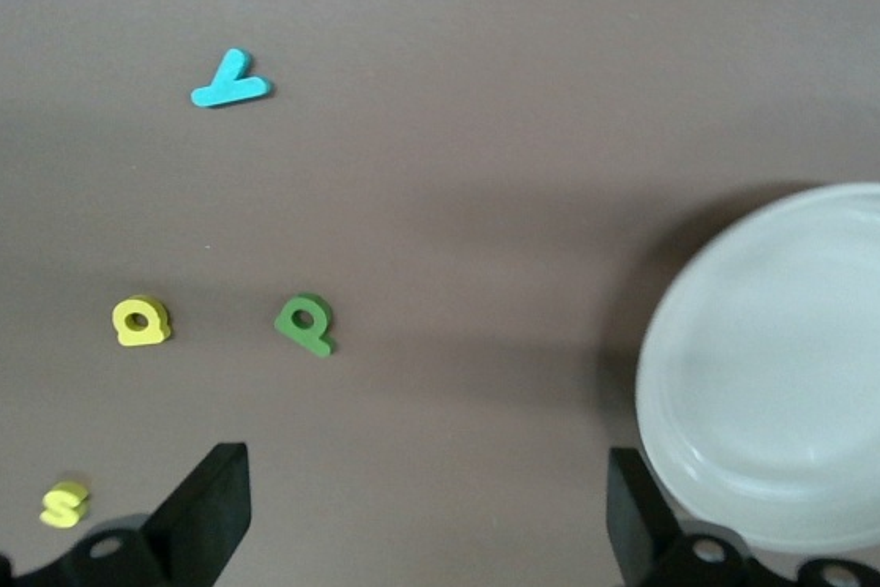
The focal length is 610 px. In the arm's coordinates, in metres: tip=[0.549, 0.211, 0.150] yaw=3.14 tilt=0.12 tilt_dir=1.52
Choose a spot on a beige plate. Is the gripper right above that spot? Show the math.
Beige plate: pixel (817, 362)
Going straight down, the gripper lands at: (451, 285)
Error right in the picture ≈ 0.193 m
Error up in the picture ≈ -0.045 m
Picture right, in the arm's axes = (cos(yaw), sin(yaw)) = (cos(3.14), sin(3.14)) = (-1.000, 0.002)
Picture up, in the arm's axes = (-sin(yaw), cos(yaw)) = (-0.002, -1.000)
Move = error right × picture right + error up × picture up = 0.193 × (-1.000, 0.002) + (-0.045) × (-0.002, -1.000) = (-0.193, 0.045) m
Goal = tip + move = (0.549, 0.211) + (-0.193, 0.045) = (0.356, 0.256) m
Length of the move = √((-0.193)² + 0.045²) = 0.198 m
Lined up (within 0.02 m)? 0.198 ≥ 0.02, so no
